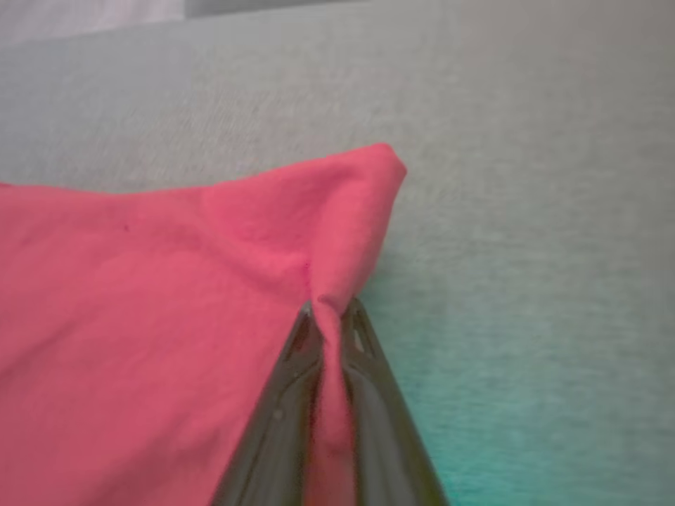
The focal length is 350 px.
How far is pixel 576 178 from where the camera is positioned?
0.158 m

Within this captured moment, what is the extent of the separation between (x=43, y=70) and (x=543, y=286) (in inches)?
15.50

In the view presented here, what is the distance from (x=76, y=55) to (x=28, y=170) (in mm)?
148

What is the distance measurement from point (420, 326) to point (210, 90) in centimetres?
19.7

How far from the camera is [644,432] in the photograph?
106 millimetres

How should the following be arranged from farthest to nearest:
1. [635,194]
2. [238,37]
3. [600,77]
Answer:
[238,37]
[600,77]
[635,194]

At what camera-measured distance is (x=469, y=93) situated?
195mm

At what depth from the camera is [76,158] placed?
0.661 feet

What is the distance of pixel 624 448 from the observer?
0.104 m

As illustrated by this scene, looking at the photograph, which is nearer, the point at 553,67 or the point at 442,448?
the point at 442,448

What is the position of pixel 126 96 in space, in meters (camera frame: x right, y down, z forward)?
(-0.142, -0.106, 0.234)

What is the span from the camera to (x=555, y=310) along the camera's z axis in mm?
128

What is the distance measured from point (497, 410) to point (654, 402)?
2.04 inches

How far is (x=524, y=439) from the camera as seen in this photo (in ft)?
0.355

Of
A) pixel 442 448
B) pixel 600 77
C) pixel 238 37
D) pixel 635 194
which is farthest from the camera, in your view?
pixel 238 37

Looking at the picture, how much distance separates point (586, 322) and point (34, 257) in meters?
0.235

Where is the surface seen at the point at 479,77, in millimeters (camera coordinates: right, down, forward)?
(80, -99, 203)

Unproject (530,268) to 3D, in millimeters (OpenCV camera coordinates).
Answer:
(76, 6, 137)

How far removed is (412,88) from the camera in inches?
7.98

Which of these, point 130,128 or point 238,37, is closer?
point 130,128

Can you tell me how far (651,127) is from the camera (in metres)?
0.171

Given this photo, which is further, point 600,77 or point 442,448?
point 600,77

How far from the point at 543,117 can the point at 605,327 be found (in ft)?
0.363
